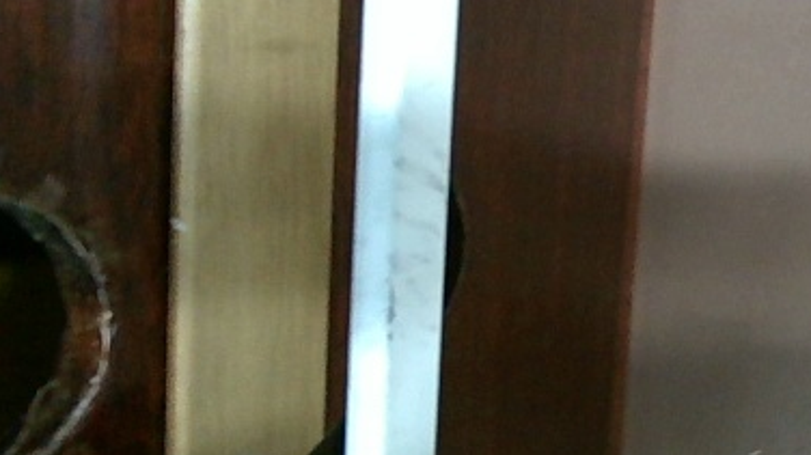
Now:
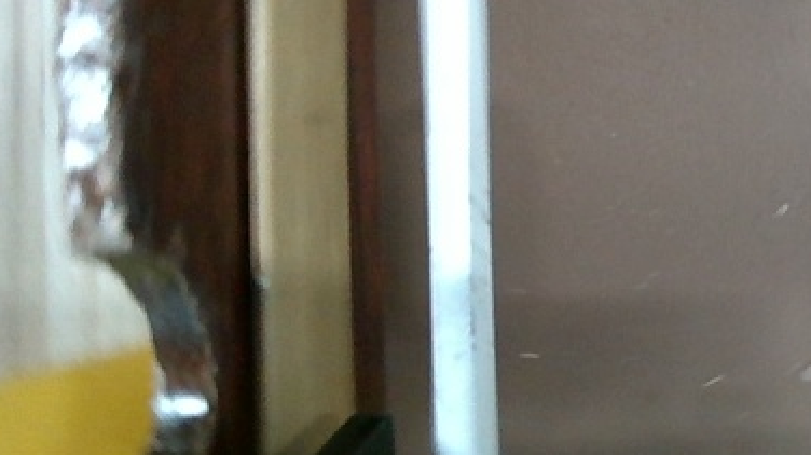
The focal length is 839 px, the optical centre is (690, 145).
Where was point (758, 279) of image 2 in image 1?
out of view
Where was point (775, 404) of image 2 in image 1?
out of view
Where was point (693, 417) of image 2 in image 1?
out of view
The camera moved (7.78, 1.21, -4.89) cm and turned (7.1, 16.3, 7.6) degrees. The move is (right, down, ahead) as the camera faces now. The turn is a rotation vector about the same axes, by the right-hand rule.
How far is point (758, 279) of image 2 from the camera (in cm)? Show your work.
Same point in image 1: out of view, so can't triangulate
Depth by eye ≈ 29.0 cm
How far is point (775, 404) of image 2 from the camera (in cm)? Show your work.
Same point in image 1: out of view, so can't triangulate
Depth by eye ≈ 28.7 cm
